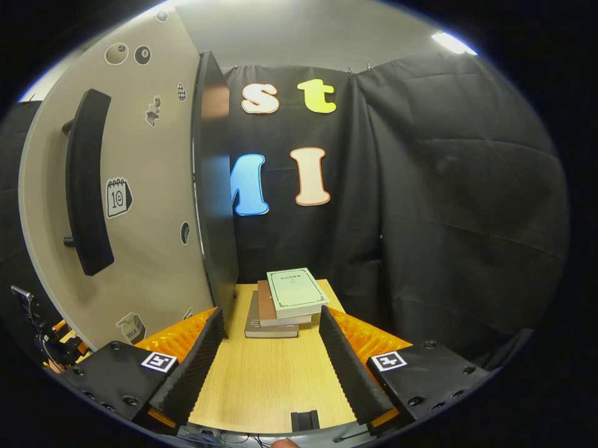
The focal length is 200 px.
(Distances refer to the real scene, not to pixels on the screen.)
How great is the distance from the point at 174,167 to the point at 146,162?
0.081m

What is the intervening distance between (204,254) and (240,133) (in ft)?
2.109

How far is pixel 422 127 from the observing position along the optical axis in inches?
23.83

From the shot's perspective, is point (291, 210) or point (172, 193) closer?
point (172, 193)

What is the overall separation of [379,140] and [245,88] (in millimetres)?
687

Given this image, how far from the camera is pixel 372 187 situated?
82.1cm

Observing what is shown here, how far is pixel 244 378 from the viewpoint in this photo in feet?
0.964

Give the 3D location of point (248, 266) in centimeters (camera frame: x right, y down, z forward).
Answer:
(-22.3, 21.6, 84.4)

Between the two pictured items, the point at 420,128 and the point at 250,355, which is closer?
the point at 250,355

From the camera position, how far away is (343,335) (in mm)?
99

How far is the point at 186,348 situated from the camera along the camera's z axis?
72 millimetres

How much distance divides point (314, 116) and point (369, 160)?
352mm

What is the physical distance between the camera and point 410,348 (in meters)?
0.069

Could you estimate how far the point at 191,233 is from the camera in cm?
32.4

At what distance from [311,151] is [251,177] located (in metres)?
0.306

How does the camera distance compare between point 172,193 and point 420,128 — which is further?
point 420,128

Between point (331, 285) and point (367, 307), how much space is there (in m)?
0.225

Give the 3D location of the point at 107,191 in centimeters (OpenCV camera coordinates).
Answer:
(-17.0, -3.6, 11.4)

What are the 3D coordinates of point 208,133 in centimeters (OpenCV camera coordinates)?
(-19.5, -23.4, 36.9)

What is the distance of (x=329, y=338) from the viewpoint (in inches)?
4.43

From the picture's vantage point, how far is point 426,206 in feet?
2.180

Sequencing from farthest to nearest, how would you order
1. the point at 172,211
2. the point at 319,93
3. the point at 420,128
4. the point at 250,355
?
the point at 319,93, the point at 420,128, the point at 250,355, the point at 172,211

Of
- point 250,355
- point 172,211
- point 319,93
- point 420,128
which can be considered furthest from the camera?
point 319,93
